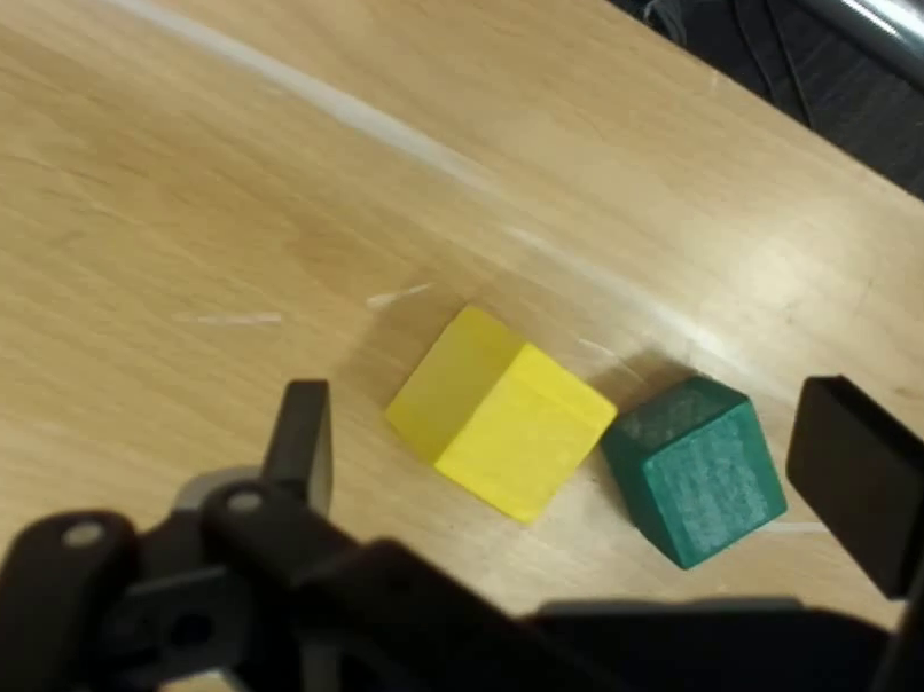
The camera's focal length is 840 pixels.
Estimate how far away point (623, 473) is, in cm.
25.0
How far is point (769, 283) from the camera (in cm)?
25.8
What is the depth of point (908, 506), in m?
0.12
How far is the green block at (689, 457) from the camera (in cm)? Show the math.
Physical size ≈ 4.7 cm
Edge pixels: (656, 396), (735, 541)
Apparent size = sqrt((735 - 656)^2 + (541 - 396)^2) = 165 px
Distance from the camera = focal length * physical size / apparent size = 840 * 4.7 / 165 = 23.9 cm
